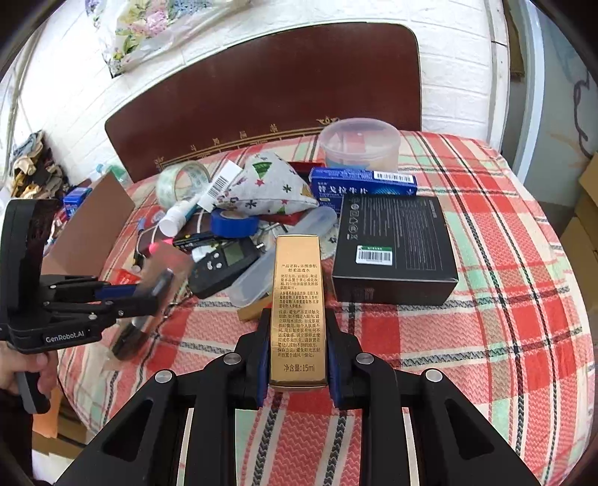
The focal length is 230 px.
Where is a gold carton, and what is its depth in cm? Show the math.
Location: (298, 326)
Edges: (271, 312), (324, 312)
Size in pixels = 324 − 271 = 53 px
Real size ≈ 2.3 cm
Distance from the camera = focal length × real size / size in pixels = 230 × 2.3 / 53 = 10.0 cm
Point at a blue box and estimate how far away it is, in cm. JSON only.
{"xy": [329, 182], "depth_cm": 22.0}
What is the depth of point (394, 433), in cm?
4.2
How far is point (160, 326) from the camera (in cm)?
21.7
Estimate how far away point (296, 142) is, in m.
0.41
